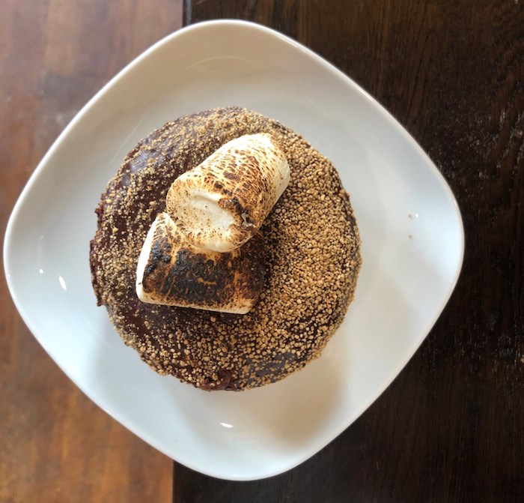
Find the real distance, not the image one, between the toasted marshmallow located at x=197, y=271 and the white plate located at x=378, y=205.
Around 8.7 centimeters.
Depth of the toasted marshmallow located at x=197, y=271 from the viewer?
I'd estimate 22.5 centimeters.
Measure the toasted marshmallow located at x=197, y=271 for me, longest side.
I make the toasted marshmallow located at x=197, y=271 about 3.8 centimeters.
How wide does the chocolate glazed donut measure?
9.1 centimeters wide.
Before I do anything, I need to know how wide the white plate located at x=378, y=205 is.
I'd estimate 17.0 centimeters.
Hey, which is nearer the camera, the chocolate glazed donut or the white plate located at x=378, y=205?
the chocolate glazed donut
